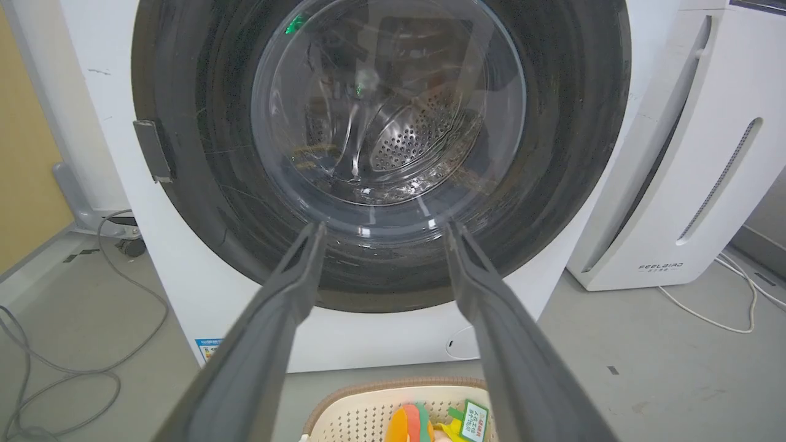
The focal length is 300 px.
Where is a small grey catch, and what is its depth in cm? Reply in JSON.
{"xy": [151, 150], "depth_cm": 28.1}
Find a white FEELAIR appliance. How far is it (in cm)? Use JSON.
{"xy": [676, 153], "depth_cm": 57.9}
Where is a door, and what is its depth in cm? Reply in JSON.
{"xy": [380, 123], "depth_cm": 38.5}
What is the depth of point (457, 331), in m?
0.545
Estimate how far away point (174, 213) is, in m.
0.356
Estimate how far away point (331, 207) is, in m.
0.412
